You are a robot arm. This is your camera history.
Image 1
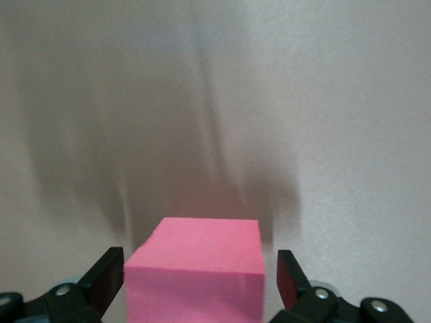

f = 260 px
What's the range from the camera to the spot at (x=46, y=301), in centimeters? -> 9.8 cm
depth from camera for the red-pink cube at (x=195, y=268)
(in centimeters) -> 10.8 cm
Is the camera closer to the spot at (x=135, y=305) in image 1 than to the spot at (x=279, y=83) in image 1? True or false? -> True
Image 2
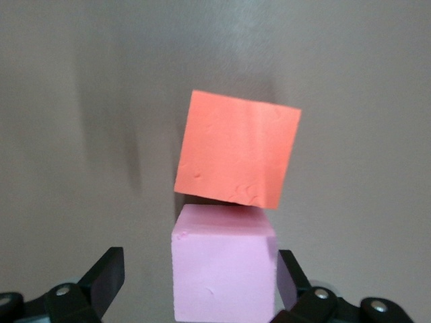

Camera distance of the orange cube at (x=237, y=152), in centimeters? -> 14.8 cm
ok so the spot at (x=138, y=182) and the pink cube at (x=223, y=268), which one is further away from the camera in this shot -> The spot at (x=138, y=182)
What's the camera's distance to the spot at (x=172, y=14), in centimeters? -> 19.5 cm
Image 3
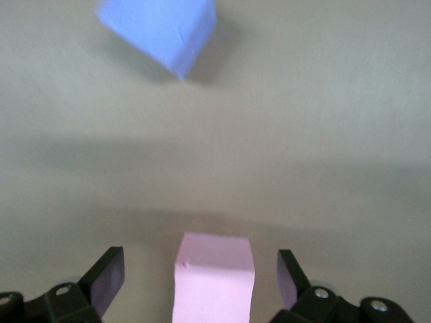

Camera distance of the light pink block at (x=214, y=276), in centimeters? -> 20.0 cm
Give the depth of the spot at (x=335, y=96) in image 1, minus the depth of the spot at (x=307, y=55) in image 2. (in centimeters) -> -5.1 cm
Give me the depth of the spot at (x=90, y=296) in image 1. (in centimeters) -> 11.3 cm
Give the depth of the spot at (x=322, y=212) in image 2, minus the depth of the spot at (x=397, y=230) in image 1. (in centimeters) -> 6.0 cm
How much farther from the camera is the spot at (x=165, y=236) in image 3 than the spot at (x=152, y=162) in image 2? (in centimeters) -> 4.8 cm
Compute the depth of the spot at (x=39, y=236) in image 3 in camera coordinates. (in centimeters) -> 26.3 cm
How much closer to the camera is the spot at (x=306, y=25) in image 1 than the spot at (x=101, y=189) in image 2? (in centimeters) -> 7.3 cm
